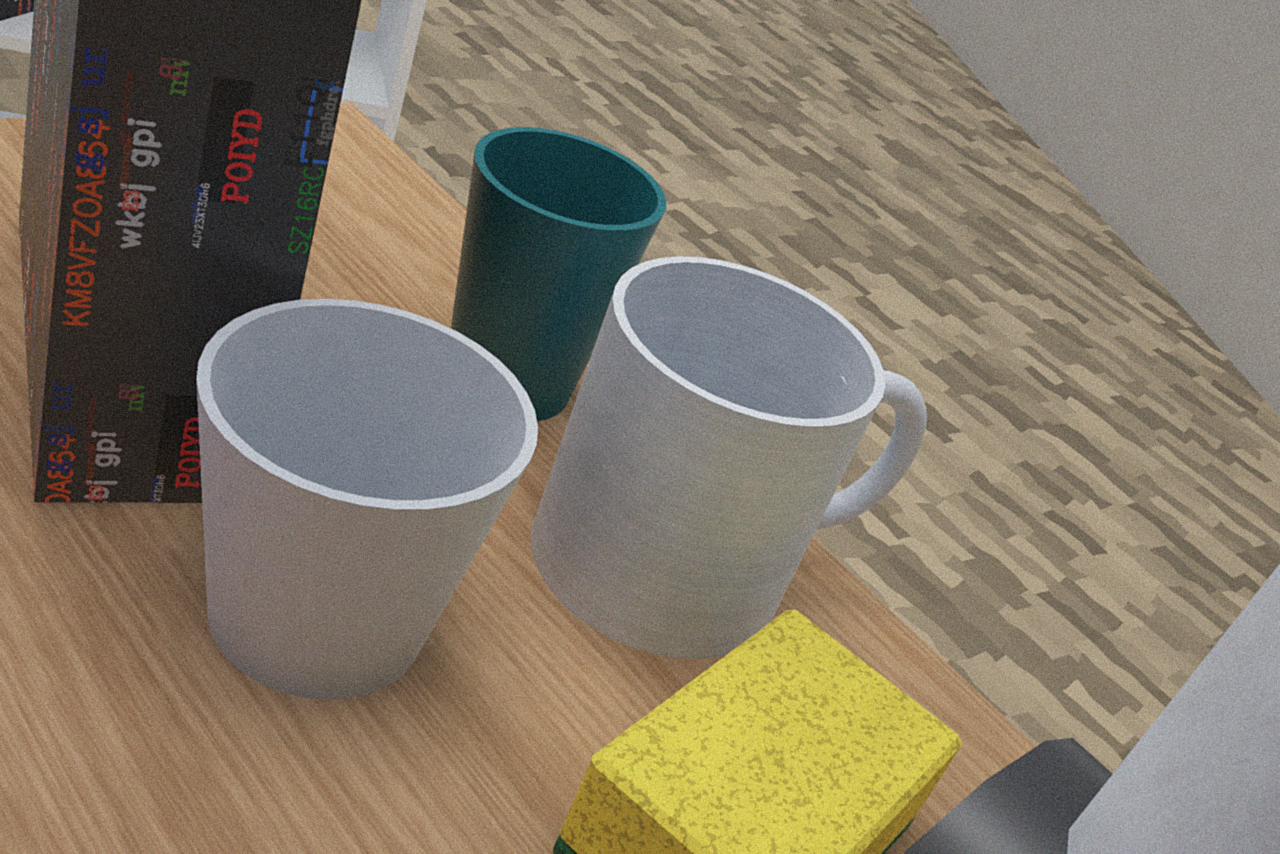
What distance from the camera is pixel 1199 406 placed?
2.898 m

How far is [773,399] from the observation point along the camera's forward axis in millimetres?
464

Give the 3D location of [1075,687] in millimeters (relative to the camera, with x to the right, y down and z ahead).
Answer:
(618, 370, 2047)

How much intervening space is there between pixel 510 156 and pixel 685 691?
0.210 meters

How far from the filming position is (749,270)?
1.468ft

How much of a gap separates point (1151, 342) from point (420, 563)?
9.731ft

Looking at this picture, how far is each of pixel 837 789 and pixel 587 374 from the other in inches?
5.47

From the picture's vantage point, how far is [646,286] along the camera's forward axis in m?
0.434

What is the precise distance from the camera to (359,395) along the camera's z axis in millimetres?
399

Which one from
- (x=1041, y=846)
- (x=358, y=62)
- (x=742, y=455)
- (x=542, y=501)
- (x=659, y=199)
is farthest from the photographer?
(x=358, y=62)

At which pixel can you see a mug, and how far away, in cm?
(700, 474), 39.3 cm

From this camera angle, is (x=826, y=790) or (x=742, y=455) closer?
(x=826, y=790)

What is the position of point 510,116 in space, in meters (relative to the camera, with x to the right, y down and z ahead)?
(-0.269, -0.644, 2.991)

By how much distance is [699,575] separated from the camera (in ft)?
1.356

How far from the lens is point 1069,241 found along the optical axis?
11.125 ft

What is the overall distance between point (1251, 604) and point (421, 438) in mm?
252

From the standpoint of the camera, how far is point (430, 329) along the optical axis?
0.390m

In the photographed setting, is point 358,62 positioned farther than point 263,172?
Yes
